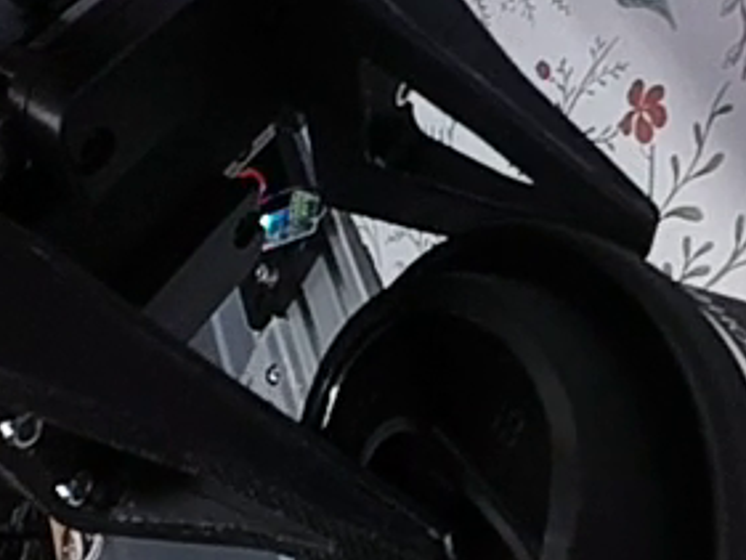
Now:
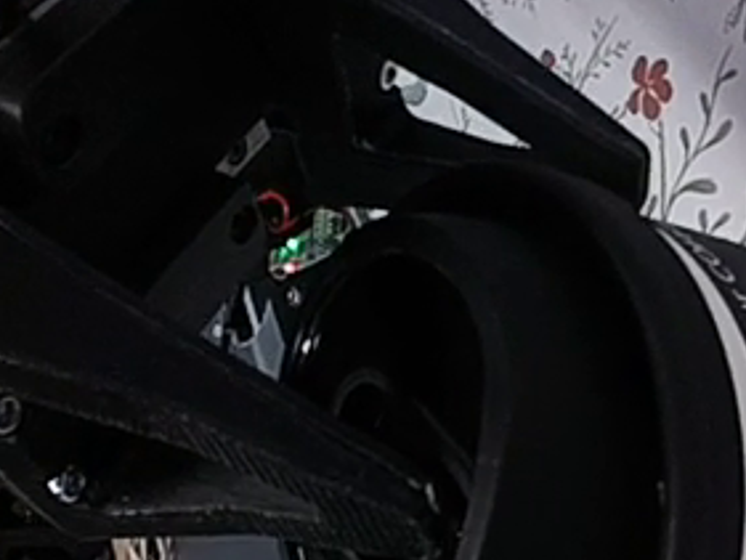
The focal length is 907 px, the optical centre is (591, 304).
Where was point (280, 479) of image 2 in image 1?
moved
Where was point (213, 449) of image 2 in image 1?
moved
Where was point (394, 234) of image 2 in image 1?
moved
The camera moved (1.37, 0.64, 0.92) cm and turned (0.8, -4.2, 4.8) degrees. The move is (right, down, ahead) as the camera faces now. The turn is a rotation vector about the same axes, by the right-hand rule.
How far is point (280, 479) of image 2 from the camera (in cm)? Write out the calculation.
In image 1: it moved, so can't triangulate
Depth ≈ 9.9 cm
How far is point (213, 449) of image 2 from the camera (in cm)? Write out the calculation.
In image 1: it moved, so can't triangulate
Depth ≈ 9.8 cm
